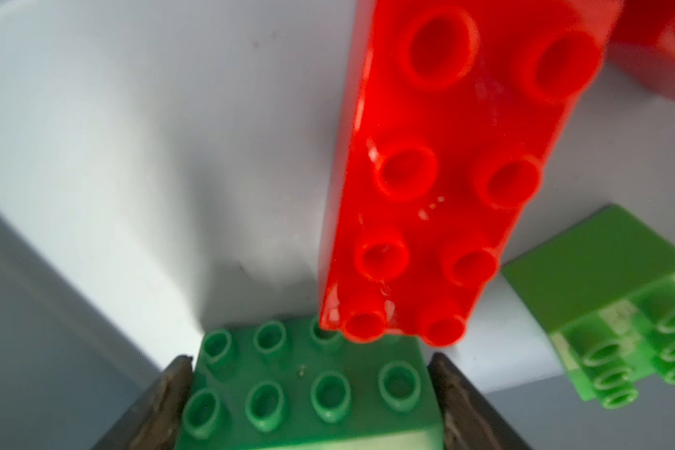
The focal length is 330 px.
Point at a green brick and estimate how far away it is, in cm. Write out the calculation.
Pixel: (354, 416)
Edges: (189, 399), (435, 399)
Apparent size = 435 - 189 = 246 px
Actual size ≈ 5.9 cm
Depth = focal length × actual size / apparent size = 330 × 5.9 / 246 = 7.9 cm
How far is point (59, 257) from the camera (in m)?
0.08
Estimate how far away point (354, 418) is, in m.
0.07
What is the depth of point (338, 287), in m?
0.06
